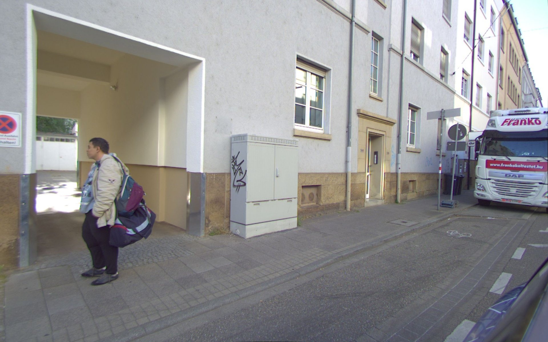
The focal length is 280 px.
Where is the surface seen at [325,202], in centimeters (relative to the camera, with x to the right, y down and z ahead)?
(148, 90, 763)

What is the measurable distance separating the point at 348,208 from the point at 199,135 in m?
5.02

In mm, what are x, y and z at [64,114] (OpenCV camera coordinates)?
(-8745, -2175, 12066)

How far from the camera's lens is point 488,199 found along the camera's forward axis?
1137 centimetres

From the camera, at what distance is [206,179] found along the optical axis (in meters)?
5.10

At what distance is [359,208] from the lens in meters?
8.51

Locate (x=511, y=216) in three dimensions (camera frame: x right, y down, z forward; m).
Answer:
(7.47, 1.46, 8.77)

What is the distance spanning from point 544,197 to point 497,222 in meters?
3.57

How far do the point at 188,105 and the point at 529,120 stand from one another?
1166 centimetres

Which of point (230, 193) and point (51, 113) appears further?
point (51, 113)

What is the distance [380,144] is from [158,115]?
7461 millimetres

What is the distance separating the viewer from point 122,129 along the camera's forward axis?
8.04 m

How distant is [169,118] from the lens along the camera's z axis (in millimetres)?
6066

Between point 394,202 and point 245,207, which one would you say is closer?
point 245,207

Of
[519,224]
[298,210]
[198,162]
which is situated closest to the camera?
[198,162]

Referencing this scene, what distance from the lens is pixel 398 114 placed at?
10.7 meters

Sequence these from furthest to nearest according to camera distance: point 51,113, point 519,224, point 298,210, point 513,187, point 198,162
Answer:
1. point 51,113
2. point 513,187
3. point 519,224
4. point 298,210
5. point 198,162

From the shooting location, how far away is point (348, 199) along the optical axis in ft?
27.1

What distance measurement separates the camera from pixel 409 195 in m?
11.6

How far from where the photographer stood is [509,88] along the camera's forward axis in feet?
90.2

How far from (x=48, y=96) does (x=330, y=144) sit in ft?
38.4

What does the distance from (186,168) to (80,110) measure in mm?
9967
